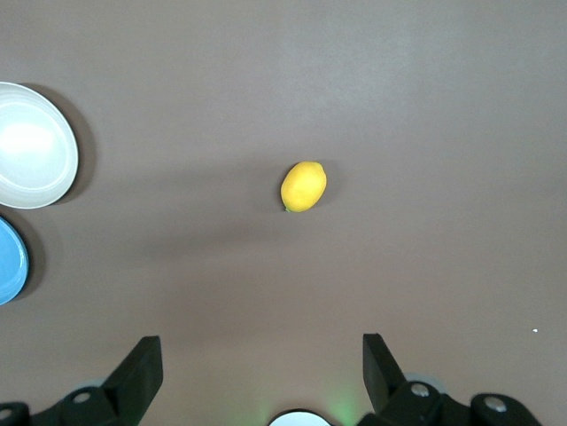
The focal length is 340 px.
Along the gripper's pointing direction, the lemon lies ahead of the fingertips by 369mm.
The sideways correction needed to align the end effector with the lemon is 43mm right.
